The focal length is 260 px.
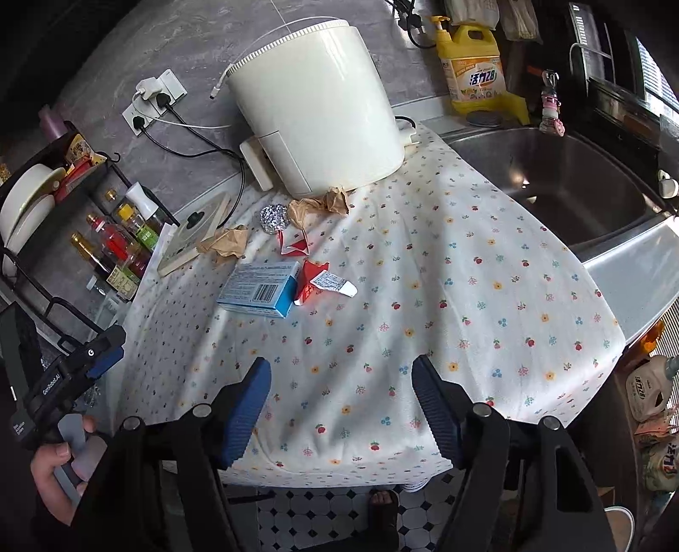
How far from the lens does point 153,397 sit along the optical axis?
0.928 feet

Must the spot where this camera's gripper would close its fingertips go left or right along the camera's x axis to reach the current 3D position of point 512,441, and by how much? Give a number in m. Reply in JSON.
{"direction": "right", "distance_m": 0.050}

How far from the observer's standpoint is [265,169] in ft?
1.409

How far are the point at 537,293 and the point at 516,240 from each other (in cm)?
6.0

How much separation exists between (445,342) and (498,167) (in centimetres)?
45.0

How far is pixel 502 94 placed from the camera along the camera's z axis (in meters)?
0.352

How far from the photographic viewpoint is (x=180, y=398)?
0.837ft

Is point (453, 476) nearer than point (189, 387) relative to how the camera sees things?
No

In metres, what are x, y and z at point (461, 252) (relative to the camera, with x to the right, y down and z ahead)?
(0.113, -0.036, 0.220)

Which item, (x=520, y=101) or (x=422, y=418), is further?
(x=520, y=101)

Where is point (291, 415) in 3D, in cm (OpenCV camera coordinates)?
(-4.1, 10.7, 20.4)

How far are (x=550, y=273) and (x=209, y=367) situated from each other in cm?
36.9

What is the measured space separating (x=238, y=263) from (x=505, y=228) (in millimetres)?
349

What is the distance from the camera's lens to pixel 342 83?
0.244 meters

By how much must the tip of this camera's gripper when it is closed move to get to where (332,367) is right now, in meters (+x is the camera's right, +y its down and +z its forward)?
(-0.007, 0.029, 0.089)

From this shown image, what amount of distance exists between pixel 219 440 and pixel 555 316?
230 millimetres

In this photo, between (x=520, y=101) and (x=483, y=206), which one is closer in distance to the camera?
(x=483, y=206)

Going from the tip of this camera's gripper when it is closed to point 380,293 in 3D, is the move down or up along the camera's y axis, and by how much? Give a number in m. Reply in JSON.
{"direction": "up", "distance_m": 0.035}

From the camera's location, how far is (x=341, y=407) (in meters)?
0.192

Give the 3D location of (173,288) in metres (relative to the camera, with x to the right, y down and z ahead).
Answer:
(-0.316, -0.004, 0.426)

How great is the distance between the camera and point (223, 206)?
0.526 m

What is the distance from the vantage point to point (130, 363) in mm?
356

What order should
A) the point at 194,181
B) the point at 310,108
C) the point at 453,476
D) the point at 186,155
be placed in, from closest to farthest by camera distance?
the point at 310,108 → the point at 186,155 → the point at 194,181 → the point at 453,476

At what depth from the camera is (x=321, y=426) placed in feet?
0.612

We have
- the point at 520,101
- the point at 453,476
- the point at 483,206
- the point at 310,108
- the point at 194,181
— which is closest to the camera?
the point at 483,206

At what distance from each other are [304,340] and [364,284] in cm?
8.1

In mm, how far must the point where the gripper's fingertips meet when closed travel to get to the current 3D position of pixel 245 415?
60
